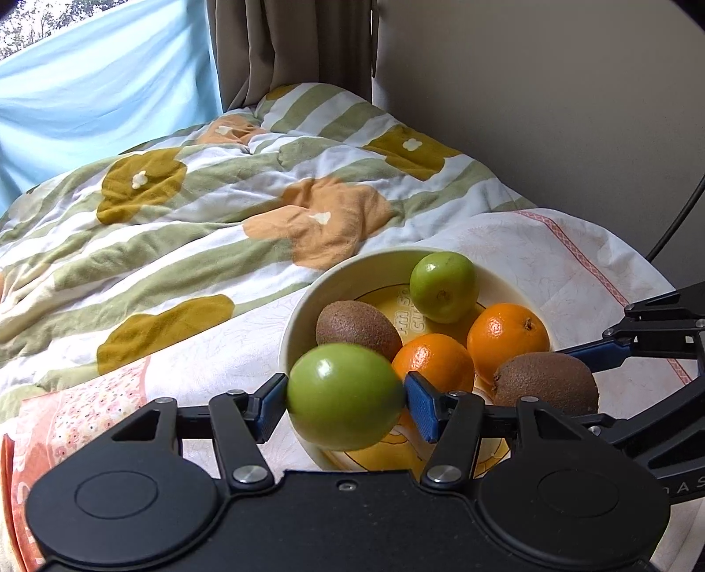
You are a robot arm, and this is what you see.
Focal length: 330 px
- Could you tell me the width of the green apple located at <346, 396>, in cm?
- 5.0 centimeters
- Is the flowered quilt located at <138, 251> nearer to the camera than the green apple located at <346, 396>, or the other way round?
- the green apple
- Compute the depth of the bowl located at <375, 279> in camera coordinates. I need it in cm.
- 26.6 centimeters
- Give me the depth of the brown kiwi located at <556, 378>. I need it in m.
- 0.133 meters
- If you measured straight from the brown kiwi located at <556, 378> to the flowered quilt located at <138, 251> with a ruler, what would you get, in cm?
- 68.0 centimeters
